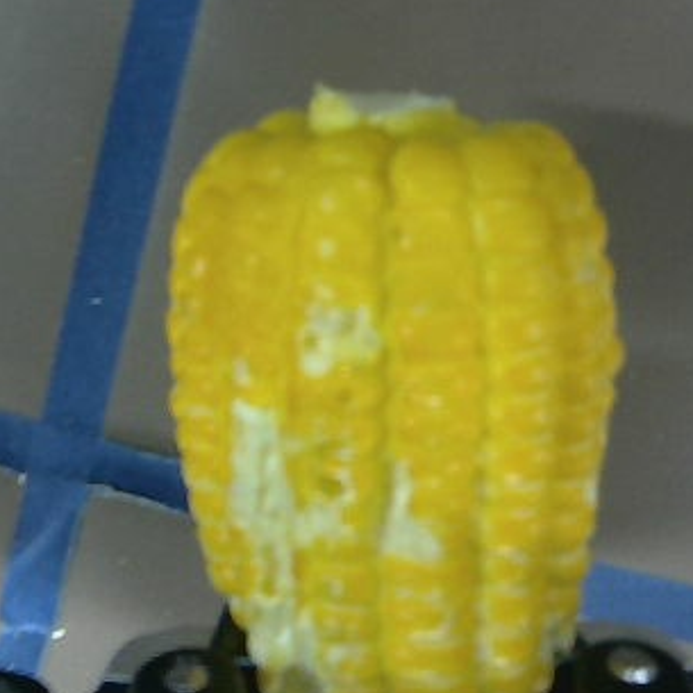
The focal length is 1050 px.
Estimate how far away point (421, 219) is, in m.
0.111
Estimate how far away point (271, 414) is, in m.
0.112
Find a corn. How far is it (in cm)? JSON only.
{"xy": [394, 344], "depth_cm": 10.8}
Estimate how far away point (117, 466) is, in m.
0.173
